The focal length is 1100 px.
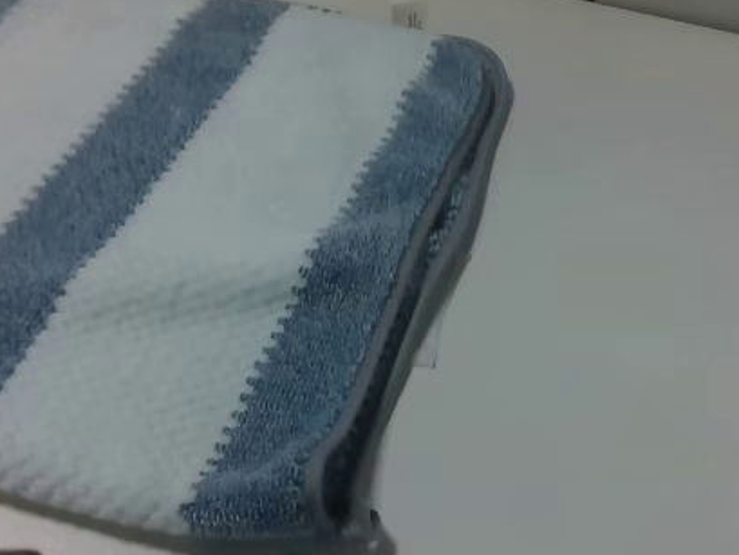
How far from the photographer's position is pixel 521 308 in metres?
0.499

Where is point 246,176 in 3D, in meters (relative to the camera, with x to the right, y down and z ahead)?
(-0.058, -0.048, 0.533)

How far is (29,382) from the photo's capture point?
44.7 cm

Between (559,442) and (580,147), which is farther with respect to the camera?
(580,147)

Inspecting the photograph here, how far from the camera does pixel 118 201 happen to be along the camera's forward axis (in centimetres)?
51.9

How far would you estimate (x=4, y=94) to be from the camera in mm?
578

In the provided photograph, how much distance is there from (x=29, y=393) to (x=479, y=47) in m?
0.312

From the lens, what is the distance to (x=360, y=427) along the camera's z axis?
439 millimetres

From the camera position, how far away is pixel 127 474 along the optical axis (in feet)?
1.359

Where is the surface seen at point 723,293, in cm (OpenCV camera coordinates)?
(16.6, 0.7, 50.7)

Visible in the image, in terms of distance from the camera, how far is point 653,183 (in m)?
0.560

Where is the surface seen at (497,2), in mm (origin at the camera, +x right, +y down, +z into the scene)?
(77, -164, 668)

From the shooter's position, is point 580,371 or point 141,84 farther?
point 141,84

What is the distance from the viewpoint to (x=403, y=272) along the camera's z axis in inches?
19.24

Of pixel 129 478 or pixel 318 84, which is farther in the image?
pixel 318 84

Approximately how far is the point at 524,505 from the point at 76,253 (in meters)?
0.223

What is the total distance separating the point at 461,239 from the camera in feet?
1.727

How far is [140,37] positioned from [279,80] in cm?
8.3

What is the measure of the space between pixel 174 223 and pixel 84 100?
0.108 meters

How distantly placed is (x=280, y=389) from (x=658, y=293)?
18.5 centimetres

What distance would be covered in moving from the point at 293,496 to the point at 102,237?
171 millimetres
